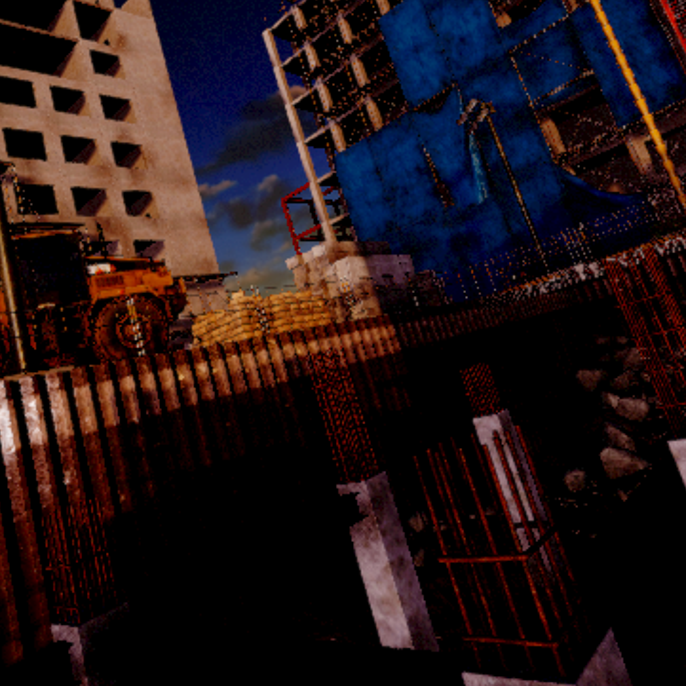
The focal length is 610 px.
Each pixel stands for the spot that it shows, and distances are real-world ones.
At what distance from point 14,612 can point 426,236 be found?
39439 mm

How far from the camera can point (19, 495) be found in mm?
10283

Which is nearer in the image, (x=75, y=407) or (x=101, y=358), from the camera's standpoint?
(x=75, y=407)

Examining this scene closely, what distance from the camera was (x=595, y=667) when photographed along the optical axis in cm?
350

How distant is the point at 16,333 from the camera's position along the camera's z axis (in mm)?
11458

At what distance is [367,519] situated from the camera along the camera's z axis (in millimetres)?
10364

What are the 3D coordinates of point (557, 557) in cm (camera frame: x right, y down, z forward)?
(444, 439, 1447)

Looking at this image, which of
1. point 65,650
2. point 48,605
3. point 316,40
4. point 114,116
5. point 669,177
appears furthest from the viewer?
point 316,40

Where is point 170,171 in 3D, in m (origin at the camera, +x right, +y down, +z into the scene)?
(-13.80, -13.69, 45.76)

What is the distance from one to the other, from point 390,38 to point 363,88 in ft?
14.3

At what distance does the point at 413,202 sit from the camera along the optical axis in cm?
4576

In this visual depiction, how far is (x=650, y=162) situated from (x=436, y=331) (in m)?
24.5

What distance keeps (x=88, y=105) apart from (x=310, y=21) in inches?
811

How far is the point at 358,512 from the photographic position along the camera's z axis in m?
10.4

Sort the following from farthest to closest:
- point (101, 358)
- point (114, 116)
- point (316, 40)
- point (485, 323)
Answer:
point (316, 40), point (114, 116), point (485, 323), point (101, 358)

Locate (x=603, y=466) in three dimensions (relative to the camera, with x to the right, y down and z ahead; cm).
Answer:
(851, 387, 2244)

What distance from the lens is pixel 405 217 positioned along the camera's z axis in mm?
46339

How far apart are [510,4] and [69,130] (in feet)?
106

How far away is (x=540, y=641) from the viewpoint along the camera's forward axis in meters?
3.40

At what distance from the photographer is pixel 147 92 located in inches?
1805

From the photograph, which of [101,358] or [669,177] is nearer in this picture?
[101,358]

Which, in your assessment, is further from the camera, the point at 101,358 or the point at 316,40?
the point at 316,40

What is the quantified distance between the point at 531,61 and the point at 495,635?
42.8 meters
